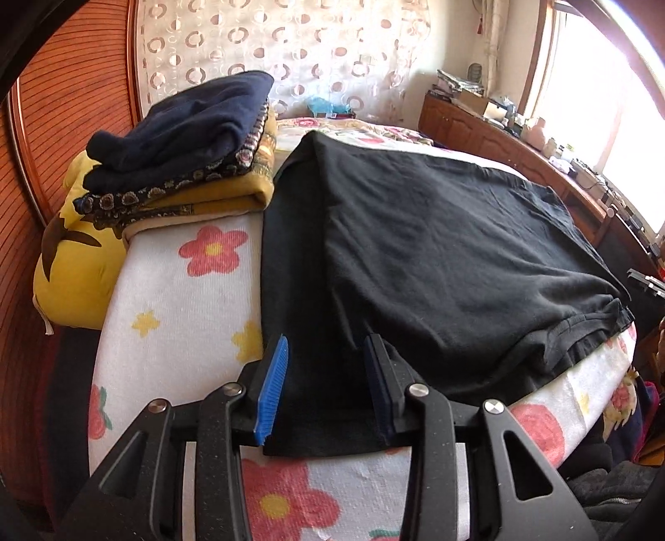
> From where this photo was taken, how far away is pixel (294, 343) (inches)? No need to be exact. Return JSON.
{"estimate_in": 5}
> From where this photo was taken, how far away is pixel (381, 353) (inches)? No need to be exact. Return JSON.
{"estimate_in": 4}
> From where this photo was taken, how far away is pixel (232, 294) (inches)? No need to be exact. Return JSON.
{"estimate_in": 6}
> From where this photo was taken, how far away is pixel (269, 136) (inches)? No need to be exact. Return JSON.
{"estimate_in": 9}
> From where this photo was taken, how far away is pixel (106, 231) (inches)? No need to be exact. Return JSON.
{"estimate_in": 12}
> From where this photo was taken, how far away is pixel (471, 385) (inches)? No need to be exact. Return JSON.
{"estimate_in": 5}
